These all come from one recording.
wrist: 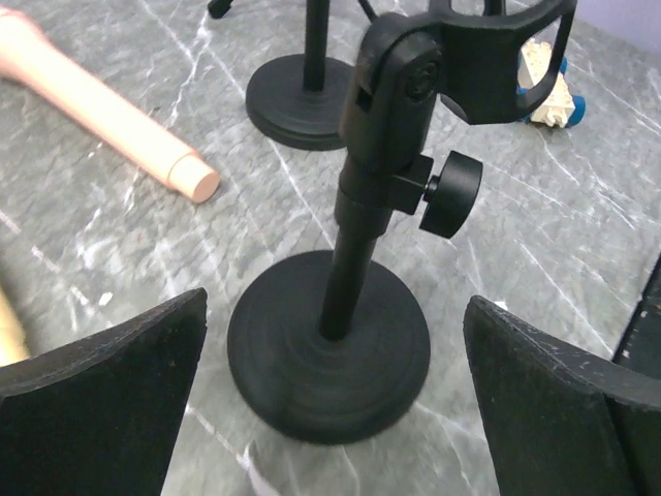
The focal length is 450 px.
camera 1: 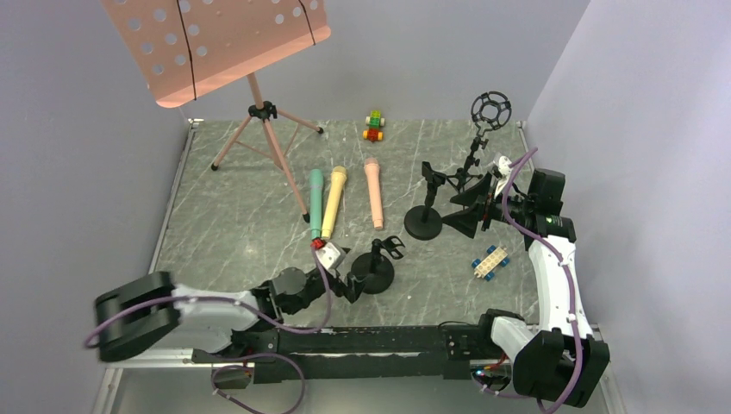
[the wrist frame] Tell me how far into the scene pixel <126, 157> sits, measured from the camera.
13.0 inches
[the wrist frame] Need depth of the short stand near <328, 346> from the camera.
9.6 inches
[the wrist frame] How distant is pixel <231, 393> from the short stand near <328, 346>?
2.3 inches
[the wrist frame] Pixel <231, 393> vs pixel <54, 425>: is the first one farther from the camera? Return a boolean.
True
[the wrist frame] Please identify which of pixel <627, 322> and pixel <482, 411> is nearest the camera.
Pixel <482, 411>
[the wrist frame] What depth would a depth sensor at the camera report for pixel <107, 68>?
15.1 inches
